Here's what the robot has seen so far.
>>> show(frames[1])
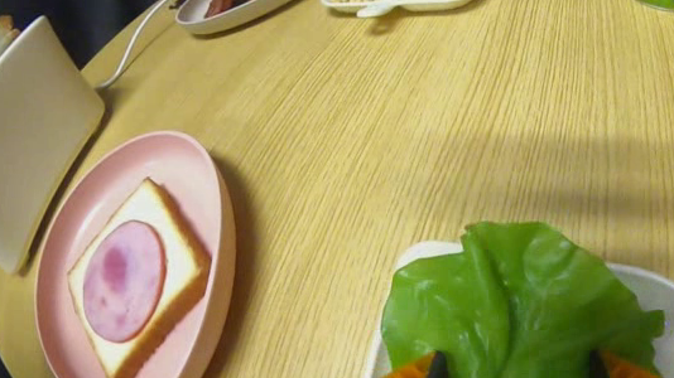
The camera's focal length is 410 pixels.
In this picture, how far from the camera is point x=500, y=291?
~134 millimeters

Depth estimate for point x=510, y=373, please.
~120 millimeters

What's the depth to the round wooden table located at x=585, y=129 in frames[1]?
~191 millimeters

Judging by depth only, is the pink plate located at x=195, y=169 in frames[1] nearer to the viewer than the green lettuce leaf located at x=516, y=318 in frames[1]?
Nope

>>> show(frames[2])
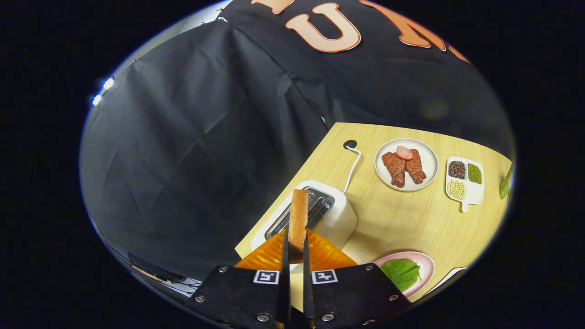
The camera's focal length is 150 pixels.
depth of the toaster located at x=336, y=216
~235 millimeters

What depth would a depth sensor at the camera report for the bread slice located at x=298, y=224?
~134 millimeters

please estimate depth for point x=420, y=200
~286 millimeters

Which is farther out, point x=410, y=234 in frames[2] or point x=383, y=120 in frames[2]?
Point x=383, y=120 in frames[2]

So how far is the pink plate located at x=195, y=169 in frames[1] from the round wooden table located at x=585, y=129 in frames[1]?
~237 millimeters

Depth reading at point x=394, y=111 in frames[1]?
~253 millimeters

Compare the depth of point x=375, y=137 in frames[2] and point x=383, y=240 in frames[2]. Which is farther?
Point x=375, y=137 in frames[2]

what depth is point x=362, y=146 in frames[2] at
~523 millimeters

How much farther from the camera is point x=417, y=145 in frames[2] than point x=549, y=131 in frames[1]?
167 millimeters

